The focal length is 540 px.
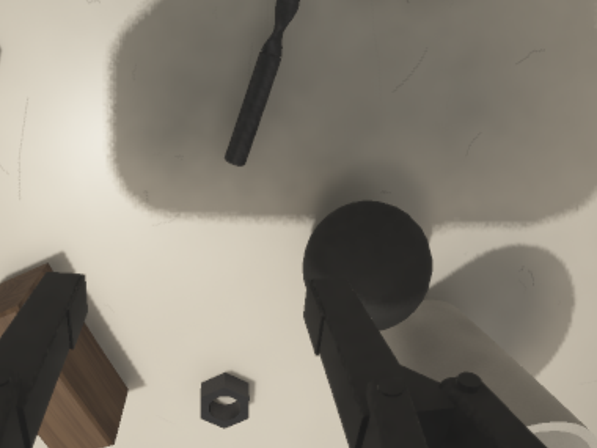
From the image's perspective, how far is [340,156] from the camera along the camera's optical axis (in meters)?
0.185

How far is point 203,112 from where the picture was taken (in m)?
0.174

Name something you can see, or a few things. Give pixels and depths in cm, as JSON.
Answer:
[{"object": "block", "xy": [82, 379], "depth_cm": 17.5}, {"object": "ball", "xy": [373, 258], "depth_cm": 15.6}, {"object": "nut", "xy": [223, 411], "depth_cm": 21.3}]

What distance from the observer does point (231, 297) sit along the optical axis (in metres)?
0.199

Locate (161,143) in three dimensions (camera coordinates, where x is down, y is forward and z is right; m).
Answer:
(-0.027, 0.176, -0.046)

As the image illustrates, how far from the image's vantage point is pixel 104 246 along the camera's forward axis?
18.6 centimetres

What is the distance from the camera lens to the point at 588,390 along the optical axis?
24.6 centimetres

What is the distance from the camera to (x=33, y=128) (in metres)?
0.167

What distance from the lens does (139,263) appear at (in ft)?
0.623

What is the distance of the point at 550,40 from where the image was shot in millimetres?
181
